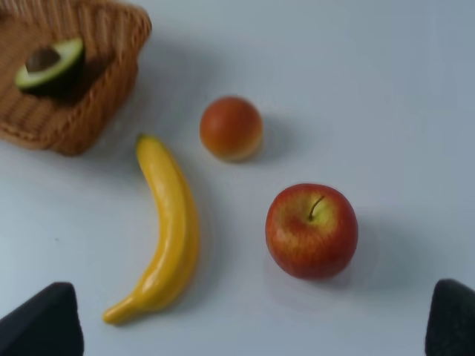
Prompt: In the real world, how wide is the avocado (cm)? Return JSON.
Response: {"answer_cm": 5.1}

Prompt: The avocado — depth (cm)? Return JSON.
Response: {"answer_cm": 47.5}

